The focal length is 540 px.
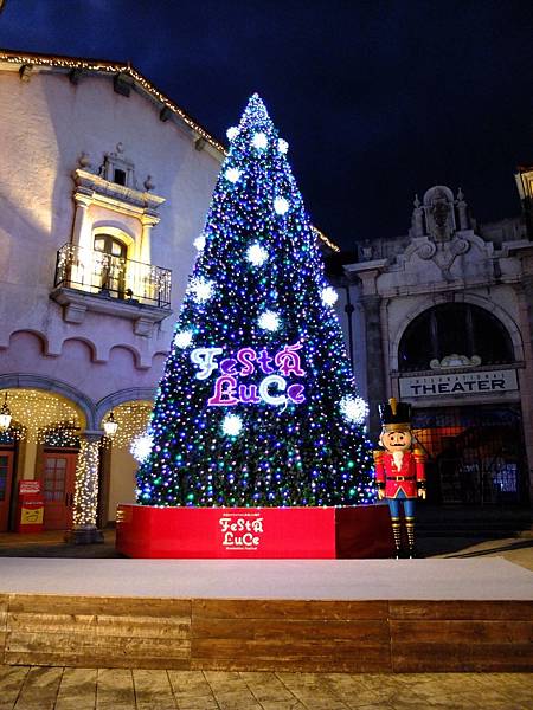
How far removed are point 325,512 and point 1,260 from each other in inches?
330

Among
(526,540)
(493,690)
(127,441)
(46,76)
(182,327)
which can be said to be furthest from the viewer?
(127,441)

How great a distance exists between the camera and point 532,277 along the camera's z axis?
1600 centimetres

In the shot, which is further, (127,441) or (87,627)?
(127,441)

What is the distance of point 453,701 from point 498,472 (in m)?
14.1

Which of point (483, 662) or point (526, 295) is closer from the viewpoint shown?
point (483, 662)

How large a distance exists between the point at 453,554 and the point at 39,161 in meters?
11.5

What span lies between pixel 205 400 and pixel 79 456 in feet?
17.3

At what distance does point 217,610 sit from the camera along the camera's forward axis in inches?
139

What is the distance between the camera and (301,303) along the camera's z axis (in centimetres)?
838

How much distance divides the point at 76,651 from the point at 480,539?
9.36 meters

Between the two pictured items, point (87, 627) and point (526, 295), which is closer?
point (87, 627)

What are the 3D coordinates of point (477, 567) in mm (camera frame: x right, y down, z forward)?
(2040, 2051, 5195)

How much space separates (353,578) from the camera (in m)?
4.57

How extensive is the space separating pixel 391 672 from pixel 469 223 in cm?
1604

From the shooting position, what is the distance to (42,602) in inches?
144

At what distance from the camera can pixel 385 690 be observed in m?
3.15

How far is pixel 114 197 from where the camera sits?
12891 millimetres

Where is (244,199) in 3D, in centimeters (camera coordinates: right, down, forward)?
(-36, -256, 884)

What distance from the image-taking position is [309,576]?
15.3 ft

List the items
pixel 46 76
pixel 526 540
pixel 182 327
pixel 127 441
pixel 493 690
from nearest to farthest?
pixel 493 690
pixel 182 327
pixel 526 540
pixel 46 76
pixel 127 441

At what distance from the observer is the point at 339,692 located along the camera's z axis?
313 centimetres

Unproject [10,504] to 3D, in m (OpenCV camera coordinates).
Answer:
(-6.48, 3.79, 13.61)
